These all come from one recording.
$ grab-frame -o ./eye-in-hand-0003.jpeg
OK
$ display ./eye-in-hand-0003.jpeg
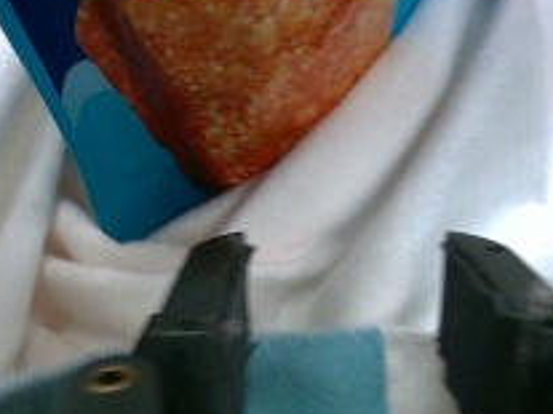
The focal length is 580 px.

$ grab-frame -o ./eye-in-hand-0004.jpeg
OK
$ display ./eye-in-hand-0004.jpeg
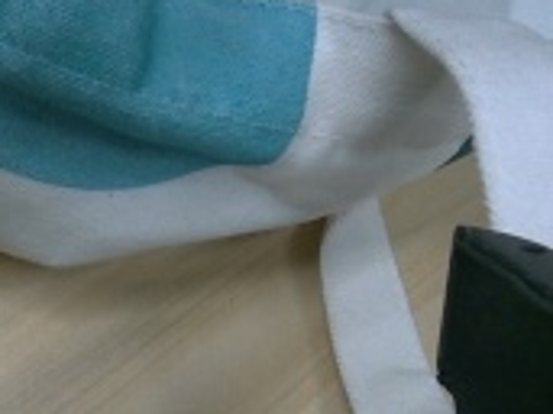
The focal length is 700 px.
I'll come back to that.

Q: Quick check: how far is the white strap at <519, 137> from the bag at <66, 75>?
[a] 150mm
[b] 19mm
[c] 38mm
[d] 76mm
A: d
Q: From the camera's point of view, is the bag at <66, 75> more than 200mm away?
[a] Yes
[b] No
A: b
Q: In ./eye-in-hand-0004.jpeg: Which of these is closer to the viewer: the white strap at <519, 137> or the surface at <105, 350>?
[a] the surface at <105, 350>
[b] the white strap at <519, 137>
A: b
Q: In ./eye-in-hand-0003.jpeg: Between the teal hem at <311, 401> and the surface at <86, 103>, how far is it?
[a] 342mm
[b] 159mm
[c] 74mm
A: c
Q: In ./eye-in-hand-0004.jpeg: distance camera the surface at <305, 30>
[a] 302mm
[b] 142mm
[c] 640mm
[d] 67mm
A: b
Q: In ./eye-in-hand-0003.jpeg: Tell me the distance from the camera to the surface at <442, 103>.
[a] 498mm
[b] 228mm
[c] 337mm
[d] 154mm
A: d
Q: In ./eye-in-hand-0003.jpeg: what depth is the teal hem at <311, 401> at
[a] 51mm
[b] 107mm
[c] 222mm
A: b
